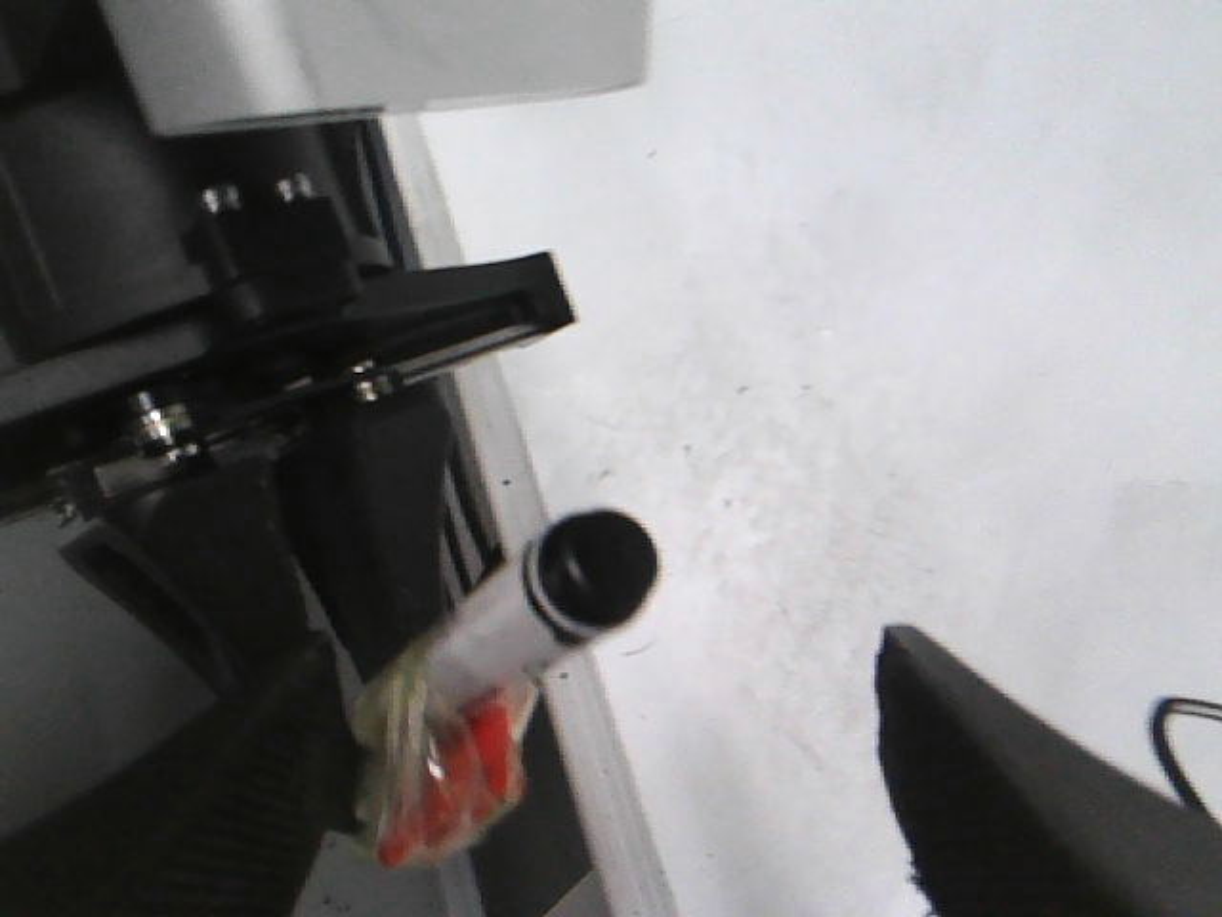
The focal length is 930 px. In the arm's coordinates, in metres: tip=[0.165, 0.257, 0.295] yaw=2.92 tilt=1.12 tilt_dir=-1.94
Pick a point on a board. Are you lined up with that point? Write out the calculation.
Board: pixel (860, 287)
Where the gripper would land if it went straight down: (623, 692)
Error right in the picture ≈ 0.101 m
Error up in the picture ≈ 0.182 m
Picture right, in the arm's axes = (cos(yaw), sin(yaw)) = (cos(2.92), sin(2.92)) = (-0.976, 0.220)
Picture up, in the arm's axes = (-sin(yaw), cos(yaw)) = (-0.220, -0.976)
Move = error right * picture right + error up * picture up = 0.101 * (-0.976, 0.220) + 0.182 * (-0.220, -0.976) = (-0.139, -0.155) m
Target = tip + move = (0.165, 0.257) + (-0.139, -0.155) = (0.026, 0.102) m
Distance to move = sqrt((-0.139)^2 + (-0.155)^2) = 0.208 m
Lined up (within 0.02 m)? 0.208 >= 0.02, so no
